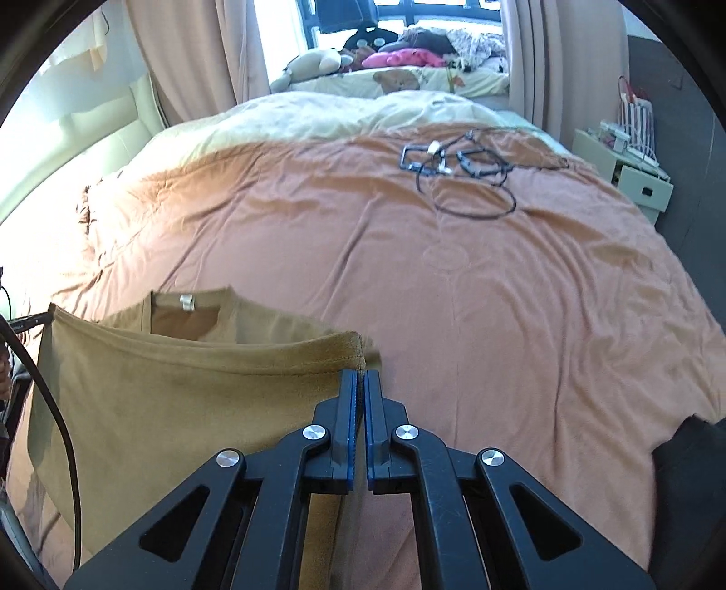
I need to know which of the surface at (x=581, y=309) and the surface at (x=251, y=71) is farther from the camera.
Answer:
surface at (x=251, y=71)
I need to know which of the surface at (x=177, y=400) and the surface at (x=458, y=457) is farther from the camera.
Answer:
surface at (x=177, y=400)
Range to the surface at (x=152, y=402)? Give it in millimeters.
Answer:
210
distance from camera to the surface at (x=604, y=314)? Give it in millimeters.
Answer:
228
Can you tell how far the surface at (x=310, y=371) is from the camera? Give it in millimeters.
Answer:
210
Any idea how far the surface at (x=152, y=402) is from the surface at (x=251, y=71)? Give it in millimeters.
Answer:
1327
